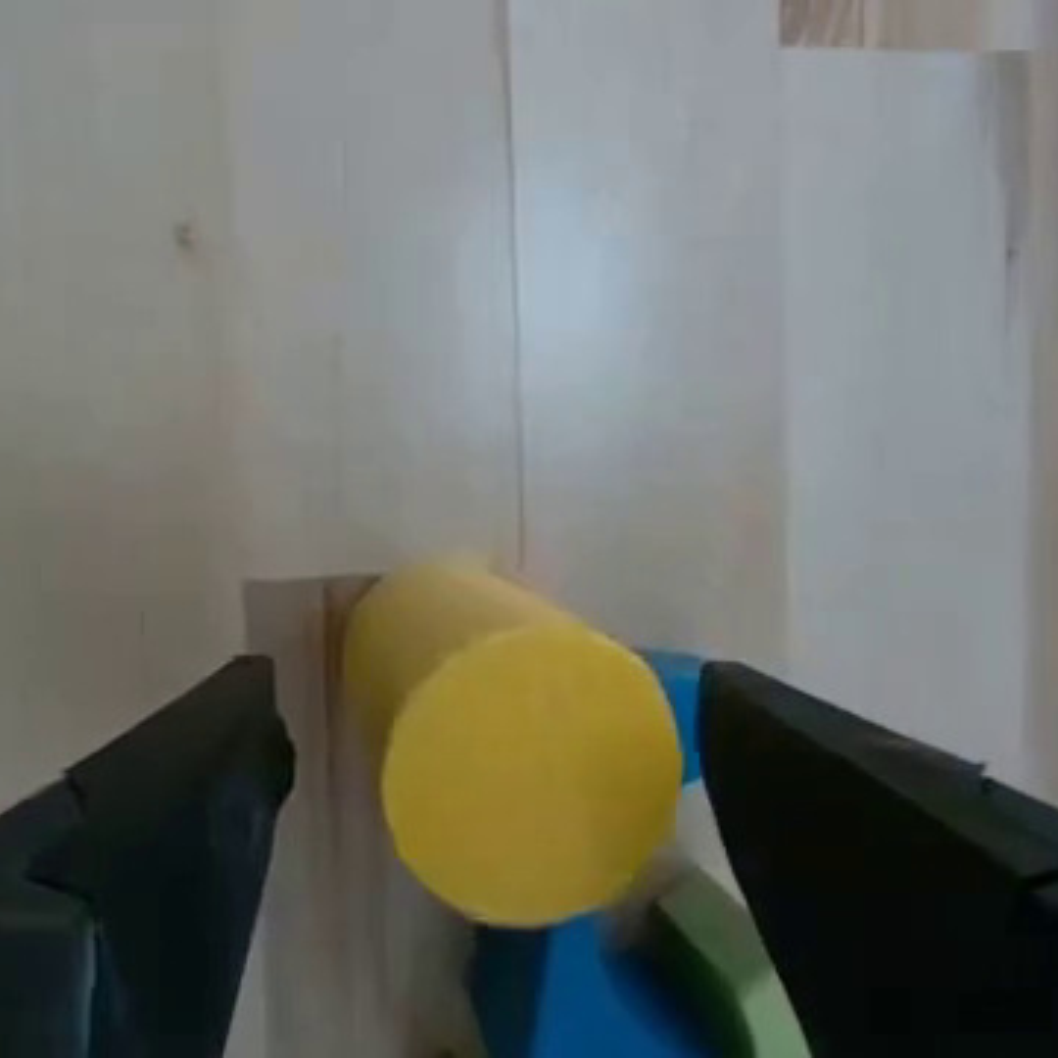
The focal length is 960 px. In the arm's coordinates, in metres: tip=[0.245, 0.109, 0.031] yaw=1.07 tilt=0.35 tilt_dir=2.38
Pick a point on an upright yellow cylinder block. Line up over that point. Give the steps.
Upright yellow cylinder block: at (509, 739)
Going straight down, the gripper lands at: (501, 699)
Error right in the image: about -0.003 m
Error up in the image: about 0.001 m
Image right, in the arm's axes = (cos(yaw), sin(yaw)) = (cos(1.07), sin(1.07)) = (0.480, 0.877)
Image up, in the arm's axes = (-sin(yaw), cos(yaw)) = (-0.877, 0.480)
Move = error right * image right + error up * image up = -0.003 * (0.480, 0.877) + 0.001 * (-0.877, 0.480) = (-0.002, -0.002) m
New position = tip + move = (0.245, 0.109) + (-0.002, -0.002) = (0.243, 0.107) m
Distance to move = sqrt((-0.002)^2 + (-0.002)^2) = 0.003 m
Lined up before moving (within 0.02 m)? 0.003 < 0.02, so yes
